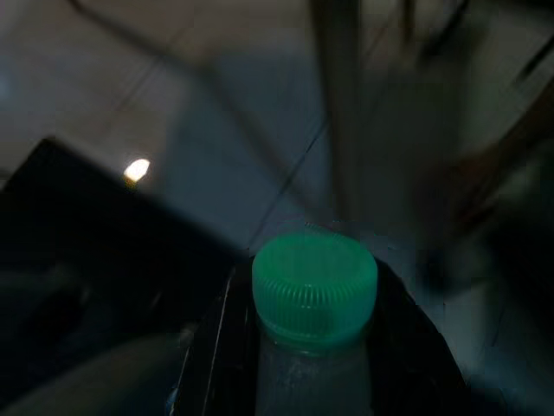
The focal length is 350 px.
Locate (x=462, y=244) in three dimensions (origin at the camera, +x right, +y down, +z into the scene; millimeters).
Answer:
(437, 100, 823)

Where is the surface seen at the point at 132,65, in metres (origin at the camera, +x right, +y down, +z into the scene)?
(-0.428, -0.406, 1.040)

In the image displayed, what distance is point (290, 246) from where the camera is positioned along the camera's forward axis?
8.0cm

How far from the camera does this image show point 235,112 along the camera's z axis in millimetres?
937

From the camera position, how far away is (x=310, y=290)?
0.064 meters

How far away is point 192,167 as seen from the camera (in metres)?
0.892

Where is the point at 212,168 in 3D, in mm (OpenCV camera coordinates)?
(-163, -85, 886)

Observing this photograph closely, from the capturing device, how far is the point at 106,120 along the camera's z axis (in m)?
0.979

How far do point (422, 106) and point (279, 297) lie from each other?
926mm

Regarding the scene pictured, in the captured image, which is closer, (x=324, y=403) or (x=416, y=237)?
(x=324, y=403)

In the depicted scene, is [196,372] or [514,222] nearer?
[196,372]

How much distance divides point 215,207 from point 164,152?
215 mm

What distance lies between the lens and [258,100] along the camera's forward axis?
37.04 inches

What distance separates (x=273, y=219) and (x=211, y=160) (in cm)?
22.5

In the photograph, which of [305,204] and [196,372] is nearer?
[196,372]

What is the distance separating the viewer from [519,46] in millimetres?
894

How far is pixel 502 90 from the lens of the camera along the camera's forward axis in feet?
2.836

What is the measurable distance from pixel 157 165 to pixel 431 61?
75.7 cm

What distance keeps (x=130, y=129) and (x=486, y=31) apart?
3.229ft

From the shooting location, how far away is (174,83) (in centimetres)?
99.6

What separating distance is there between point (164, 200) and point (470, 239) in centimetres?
74.0
